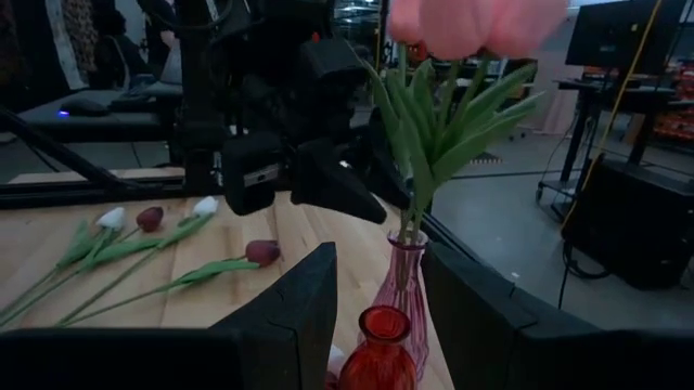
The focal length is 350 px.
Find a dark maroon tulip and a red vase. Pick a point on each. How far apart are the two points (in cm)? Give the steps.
Dark maroon tulip: at (264, 252), depth ≈ 46.9 cm
Red vase: at (380, 368), depth ≈ 24.3 cm
Offset across the image ≈ 14.3 cm
Depth offset = 46.9 - 24.3 = 22.6 cm
Total distance = √(offset across the image² + depth offset²) = √(14.3² + 22.6²) = 26.7 cm
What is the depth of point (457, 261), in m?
0.090
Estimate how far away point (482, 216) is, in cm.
252.6
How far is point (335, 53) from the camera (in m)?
0.277
